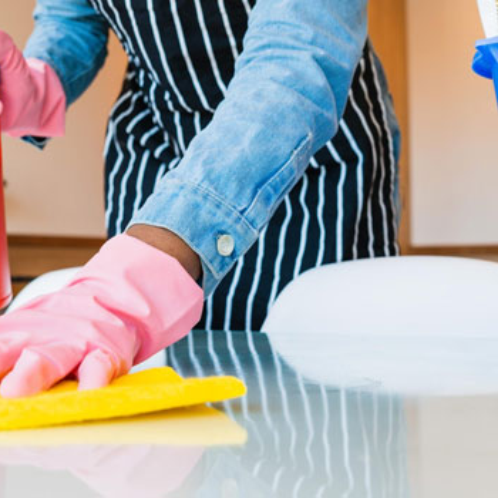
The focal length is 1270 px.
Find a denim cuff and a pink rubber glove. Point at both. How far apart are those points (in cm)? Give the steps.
Denim cuff: at (199, 225), depth ≈ 103.3 cm
Pink rubber glove: at (67, 330), depth ≈ 89.2 cm
Difference across the image ≈ 12.7 cm
Depth difference = 103.3 - 89.2 = 14.1 cm
Straight-line distance = √(difference across the image² + depth difference²) = √(12.7² + 14.1²) = 19.0 cm
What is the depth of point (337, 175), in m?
1.648
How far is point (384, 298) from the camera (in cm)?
134.6
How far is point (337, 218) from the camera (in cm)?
164.2
